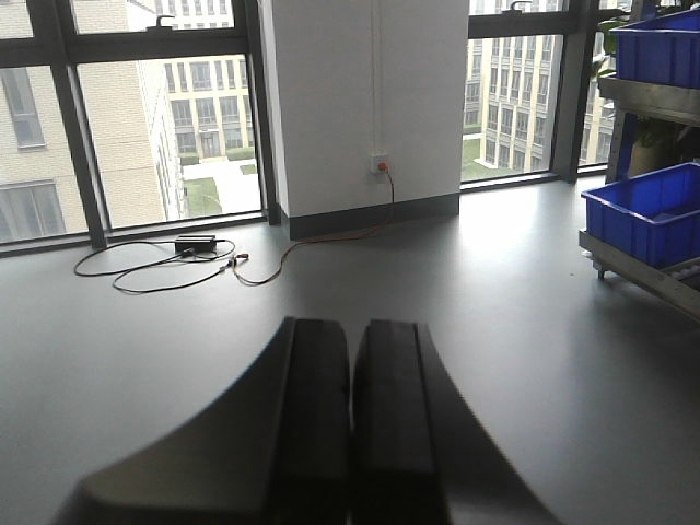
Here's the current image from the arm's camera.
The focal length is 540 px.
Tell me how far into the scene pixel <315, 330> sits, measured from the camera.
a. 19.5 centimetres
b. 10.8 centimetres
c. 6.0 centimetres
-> b
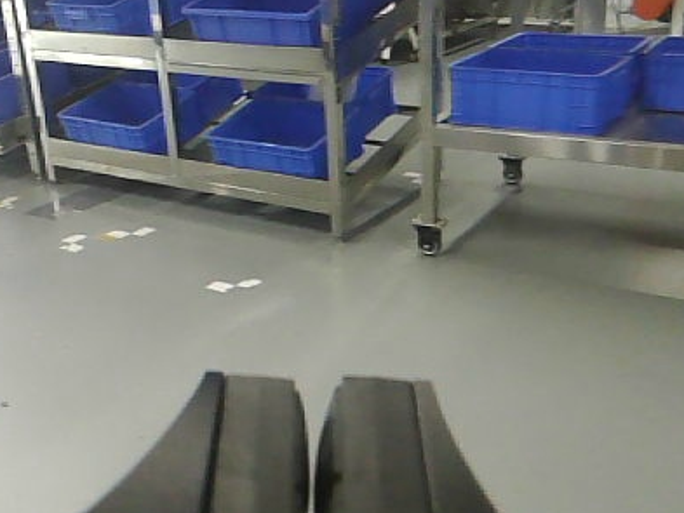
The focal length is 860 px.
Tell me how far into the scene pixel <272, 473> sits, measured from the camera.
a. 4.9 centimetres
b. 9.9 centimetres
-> b
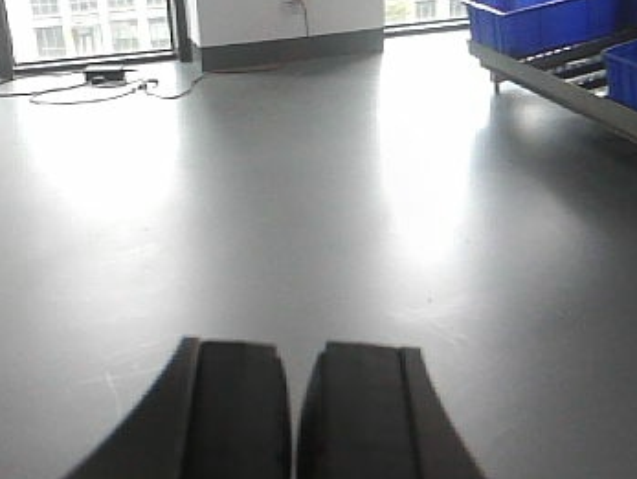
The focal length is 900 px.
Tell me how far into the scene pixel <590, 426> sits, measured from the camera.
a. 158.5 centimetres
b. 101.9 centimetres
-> a
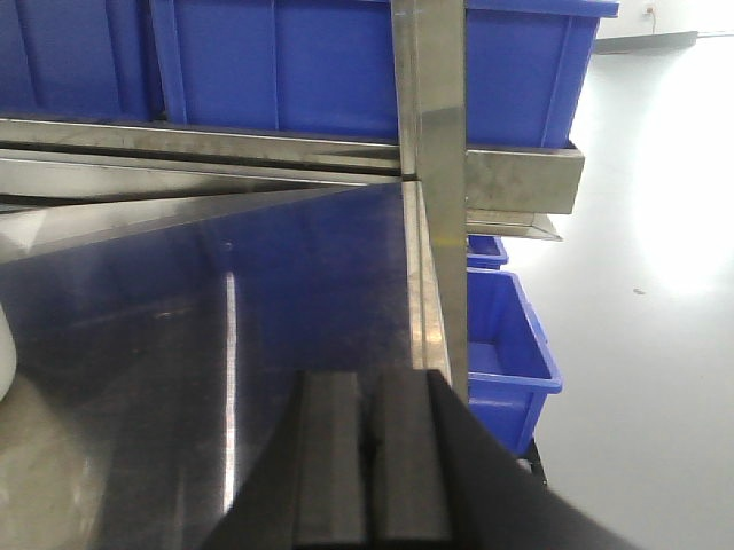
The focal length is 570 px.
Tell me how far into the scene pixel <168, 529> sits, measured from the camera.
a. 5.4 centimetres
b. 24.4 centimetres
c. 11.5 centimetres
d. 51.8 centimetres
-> b
